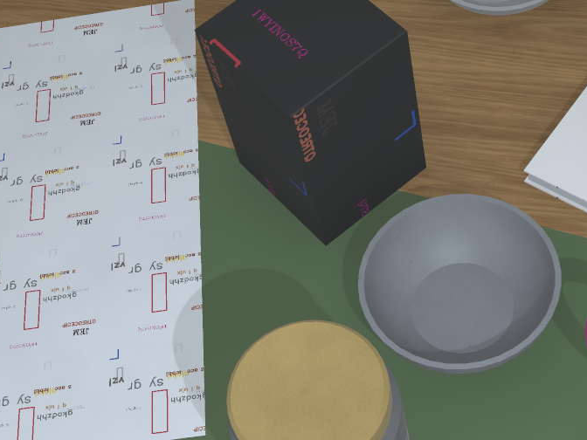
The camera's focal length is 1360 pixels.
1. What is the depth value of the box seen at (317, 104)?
Close to 64.4 centimeters.
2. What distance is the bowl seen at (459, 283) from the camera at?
Roughly 70.3 centimeters from the viewpoint.
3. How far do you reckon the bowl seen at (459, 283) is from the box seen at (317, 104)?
Around 13.0 centimeters, point to point.
